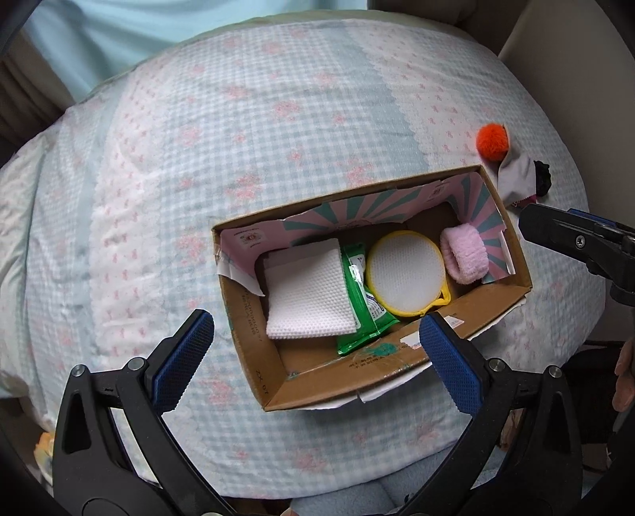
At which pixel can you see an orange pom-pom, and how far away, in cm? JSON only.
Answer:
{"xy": [491, 141], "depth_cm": 32.0}

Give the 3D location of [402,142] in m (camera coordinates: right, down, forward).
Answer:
(0.137, -0.164, 0.359)

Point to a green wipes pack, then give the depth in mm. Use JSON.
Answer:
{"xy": [362, 305], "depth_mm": 256}

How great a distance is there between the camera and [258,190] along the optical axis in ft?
1.085

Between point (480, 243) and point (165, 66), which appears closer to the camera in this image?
point (480, 243)

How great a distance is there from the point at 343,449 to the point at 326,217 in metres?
0.309

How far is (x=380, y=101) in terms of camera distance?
1.236ft

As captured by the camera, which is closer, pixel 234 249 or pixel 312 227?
pixel 234 249

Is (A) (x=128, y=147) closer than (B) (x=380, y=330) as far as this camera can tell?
No

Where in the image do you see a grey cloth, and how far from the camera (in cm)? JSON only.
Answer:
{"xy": [516, 175], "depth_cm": 31.3}

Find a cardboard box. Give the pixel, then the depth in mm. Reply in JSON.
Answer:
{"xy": [317, 372], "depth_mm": 237}

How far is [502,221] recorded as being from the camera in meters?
0.232

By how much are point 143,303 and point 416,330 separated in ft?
1.205

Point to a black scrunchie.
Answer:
(543, 178)

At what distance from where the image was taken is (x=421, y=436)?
24.5 centimetres

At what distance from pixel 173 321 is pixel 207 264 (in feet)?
0.315

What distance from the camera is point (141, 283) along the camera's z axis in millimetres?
292

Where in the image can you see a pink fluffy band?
[464,256]

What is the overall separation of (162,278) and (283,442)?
0.283 m

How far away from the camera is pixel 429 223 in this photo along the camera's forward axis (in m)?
0.318

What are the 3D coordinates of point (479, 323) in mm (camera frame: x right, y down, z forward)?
(161, 80, 196)

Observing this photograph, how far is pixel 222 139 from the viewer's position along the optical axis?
349 millimetres

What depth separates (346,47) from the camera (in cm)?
41.3
